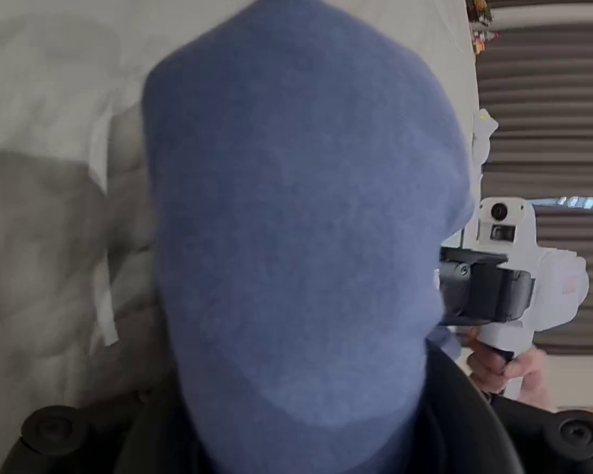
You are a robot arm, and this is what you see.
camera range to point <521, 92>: 2.06 m
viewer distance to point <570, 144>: 1.87 m
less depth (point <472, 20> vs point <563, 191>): point <472, 20>
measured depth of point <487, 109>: 2.28 m
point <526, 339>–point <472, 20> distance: 2.12 m
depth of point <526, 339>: 0.22 m
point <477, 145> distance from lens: 0.54 m
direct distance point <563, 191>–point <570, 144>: 0.44 m
